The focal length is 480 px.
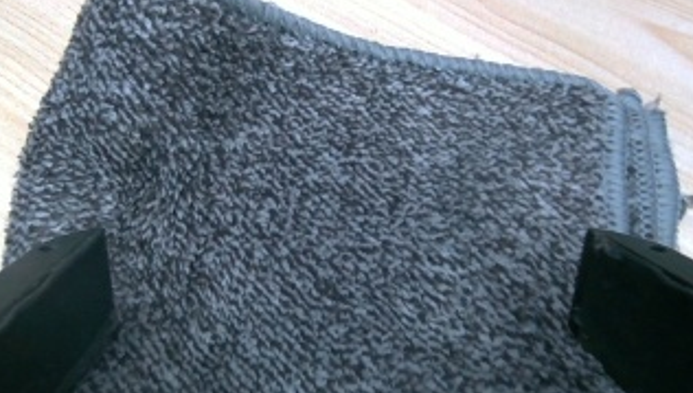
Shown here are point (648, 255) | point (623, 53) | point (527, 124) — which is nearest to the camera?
point (648, 255)

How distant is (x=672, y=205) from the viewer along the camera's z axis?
10.5cm

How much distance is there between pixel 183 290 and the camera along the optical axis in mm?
90

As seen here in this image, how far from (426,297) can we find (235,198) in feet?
0.140

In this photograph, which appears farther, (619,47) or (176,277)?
(619,47)

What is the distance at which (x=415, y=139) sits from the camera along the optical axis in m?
0.106

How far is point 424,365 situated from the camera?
0.088 meters

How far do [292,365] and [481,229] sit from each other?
0.046 m

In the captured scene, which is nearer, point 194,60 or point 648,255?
point 648,255

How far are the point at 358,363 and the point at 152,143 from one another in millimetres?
61

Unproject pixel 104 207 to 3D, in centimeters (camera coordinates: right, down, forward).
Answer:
(-5.0, 0.2, 9.3)

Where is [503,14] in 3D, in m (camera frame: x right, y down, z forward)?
(0.049, -0.057, 0.156)

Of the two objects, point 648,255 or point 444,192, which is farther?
point 444,192

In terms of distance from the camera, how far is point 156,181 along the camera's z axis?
9.6 cm

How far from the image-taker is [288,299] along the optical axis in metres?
0.091

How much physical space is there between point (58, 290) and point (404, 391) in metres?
0.060

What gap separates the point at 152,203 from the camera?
95 mm

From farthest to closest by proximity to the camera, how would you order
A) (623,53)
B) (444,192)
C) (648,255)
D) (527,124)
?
(623,53)
(527,124)
(444,192)
(648,255)

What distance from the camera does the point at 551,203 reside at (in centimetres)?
11.3

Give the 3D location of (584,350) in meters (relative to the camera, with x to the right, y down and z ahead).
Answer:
(0.044, 0.028, 0.092)

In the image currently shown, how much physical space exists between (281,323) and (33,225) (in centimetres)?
5.5

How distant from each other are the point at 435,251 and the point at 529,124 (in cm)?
5.1

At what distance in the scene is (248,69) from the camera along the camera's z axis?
0.361 ft
